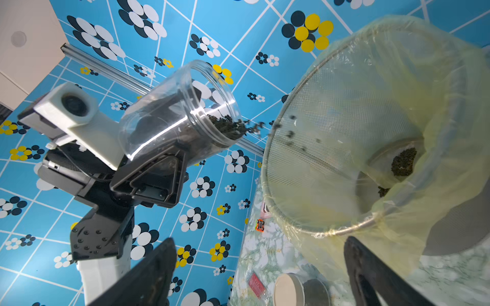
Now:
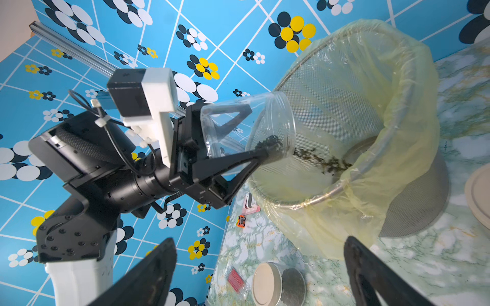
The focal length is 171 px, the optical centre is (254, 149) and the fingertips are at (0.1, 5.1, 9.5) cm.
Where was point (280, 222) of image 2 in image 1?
[302, 247]
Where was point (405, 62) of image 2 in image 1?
[450, 71]
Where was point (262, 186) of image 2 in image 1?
[281, 204]
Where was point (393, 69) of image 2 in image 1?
[433, 77]
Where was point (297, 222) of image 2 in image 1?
[321, 249]
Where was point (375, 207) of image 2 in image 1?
[412, 237]
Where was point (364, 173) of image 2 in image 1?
[401, 206]
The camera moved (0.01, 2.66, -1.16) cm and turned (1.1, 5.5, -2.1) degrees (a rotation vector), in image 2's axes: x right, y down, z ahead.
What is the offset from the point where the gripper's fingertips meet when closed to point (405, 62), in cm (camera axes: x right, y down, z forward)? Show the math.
Same point in image 1: (450, 71)
Lens distortion: small
With the camera's turn undone = (450, 71) rotated by (-1.1, -5.5, 2.1) degrees = (417, 88)
Disparity in y = 88 - 62 = 26 px
Pixels from centre = 88 - 149 = -61 px
Depth = (focal length * move down - pixels from centre * move ahead) / disparity = (171 * 2.66 - (-61) * (-1.16)) / 26 = (454.86 - 70.76) / 26 = 384.1 / 26 = 14.8 cm
Right of the camera: about 13.0 cm
Down from the camera: about -7.1 cm
From the fingertips = (right, down, depth) - fingertips = (13.0, -7.1, 14.8) - (0.1, 5.1, 9.5) = (12.9, -12.2, 5.3) cm
If I closed now, would that point be between the fingertips? no
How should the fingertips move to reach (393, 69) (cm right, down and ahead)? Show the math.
Same point in image 1: (433, 77)
Lens distortion: small, but non-square pixels can throw off triangulation
Estimated depth: about 18.1 cm
Right of the camera: about 14.6 cm
Down from the camera: about -7.9 cm
From the fingertips = (right, down, depth) - fingertips = (14.6, -7.9, 18.1) - (0.1, 5.1, 9.5) = (14.5, -13.0, 8.6) cm
If I closed now, would that point be between the fingertips? no
